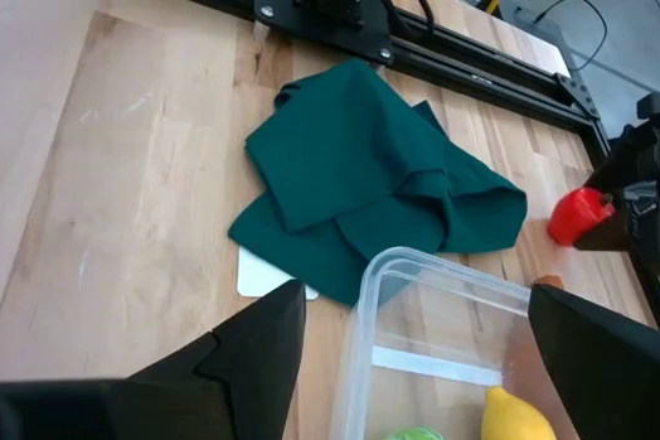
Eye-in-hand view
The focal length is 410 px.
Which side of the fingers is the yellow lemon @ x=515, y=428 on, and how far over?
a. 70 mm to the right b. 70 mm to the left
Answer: a
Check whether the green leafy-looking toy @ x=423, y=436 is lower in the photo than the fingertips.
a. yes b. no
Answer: a
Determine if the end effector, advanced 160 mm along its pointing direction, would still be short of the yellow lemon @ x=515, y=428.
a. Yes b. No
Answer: b
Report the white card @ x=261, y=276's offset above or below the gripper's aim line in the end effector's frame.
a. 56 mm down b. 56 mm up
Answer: a
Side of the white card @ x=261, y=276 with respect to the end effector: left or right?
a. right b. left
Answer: b
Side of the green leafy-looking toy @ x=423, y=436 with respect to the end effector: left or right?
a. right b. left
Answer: a
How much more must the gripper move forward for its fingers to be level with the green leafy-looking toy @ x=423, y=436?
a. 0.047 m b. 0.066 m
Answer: b
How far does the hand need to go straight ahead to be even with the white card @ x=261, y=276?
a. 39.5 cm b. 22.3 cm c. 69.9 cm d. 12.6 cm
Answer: d
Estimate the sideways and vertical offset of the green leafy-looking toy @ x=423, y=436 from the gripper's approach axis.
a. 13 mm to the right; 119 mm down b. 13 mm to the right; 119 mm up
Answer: a
